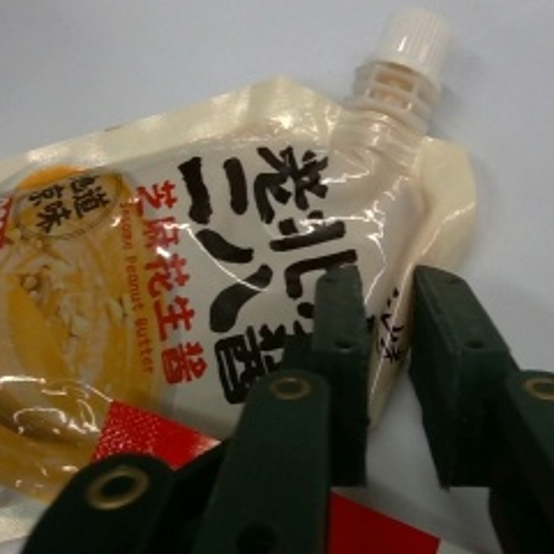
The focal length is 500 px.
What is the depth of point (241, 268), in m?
0.106
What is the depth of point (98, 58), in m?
0.153
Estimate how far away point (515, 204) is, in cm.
12.2
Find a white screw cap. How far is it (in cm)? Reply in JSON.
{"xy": [414, 42], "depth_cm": 11.9}
